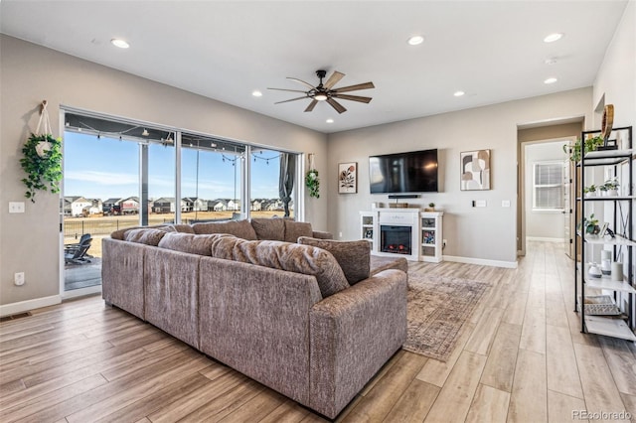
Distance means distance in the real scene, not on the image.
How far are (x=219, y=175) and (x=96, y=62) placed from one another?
2251 millimetres

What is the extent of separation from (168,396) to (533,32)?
4.47 m

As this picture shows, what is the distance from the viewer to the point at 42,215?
3.32 metres

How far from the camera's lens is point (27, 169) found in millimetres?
3143

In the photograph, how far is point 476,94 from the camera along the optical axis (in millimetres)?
4793

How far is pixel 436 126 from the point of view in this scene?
19.3 feet

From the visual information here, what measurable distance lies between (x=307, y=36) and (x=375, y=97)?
2117 mm

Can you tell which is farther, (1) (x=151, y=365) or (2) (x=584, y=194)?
(2) (x=584, y=194)

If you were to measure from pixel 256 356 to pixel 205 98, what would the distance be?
439 cm

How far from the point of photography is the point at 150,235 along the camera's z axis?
285cm

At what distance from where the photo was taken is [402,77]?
4113 millimetres

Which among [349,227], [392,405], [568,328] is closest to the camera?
[392,405]

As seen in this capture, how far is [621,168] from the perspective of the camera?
295 cm

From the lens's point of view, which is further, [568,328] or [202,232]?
[202,232]

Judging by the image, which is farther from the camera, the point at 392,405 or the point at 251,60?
the point at 251,60

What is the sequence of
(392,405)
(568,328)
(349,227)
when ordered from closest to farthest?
(392,405), (568,328), (349,227)

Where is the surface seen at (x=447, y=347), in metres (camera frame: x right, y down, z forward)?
(1.04, 1.09, 2.34)

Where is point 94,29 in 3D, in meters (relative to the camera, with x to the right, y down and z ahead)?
(-2.27, -1.85, 2.97)

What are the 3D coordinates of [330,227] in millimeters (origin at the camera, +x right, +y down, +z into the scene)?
(319, 421, 7516)

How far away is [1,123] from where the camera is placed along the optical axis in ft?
9.95

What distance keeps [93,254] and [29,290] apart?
77 cm

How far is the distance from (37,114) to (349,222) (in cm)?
571

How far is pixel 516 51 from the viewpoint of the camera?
339 cm
